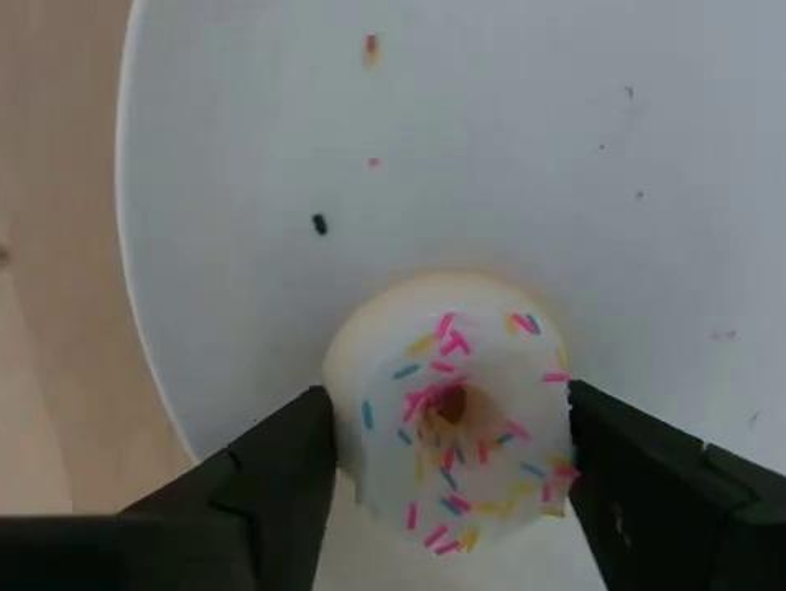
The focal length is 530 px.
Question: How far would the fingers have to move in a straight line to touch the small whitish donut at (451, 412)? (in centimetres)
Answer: 1.5 cm

